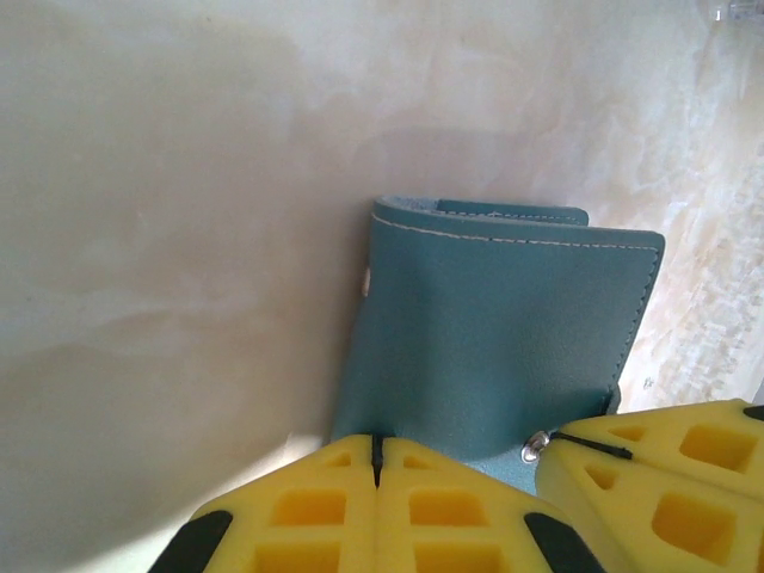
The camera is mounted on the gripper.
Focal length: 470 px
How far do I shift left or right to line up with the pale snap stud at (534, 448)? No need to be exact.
Should be 4 cm to the right.
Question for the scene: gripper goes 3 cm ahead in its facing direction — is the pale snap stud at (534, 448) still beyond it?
No.
